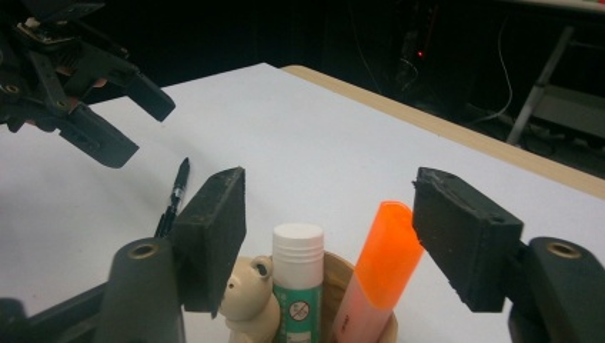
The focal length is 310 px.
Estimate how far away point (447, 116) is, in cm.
156.6
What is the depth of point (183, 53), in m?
1.208
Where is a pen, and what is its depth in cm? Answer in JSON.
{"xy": [174, 197], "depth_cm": 30.0}
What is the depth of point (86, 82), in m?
0.247
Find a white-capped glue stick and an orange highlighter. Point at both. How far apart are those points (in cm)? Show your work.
White-capped glue stick: at (298, 279), depth: about 14.5 cm
Orange highlighter: at (380, 267), depth: about 12.4 cm
Gap across the image: about 3.5 cm
Depth gap = 14.5 - 12.4 = 2.1 cm
Straight-line distance = sqrt(gap across the image^2 + depth gap^2) = sqrt(3.5^2 + 2.1^2) = 4.1 cm
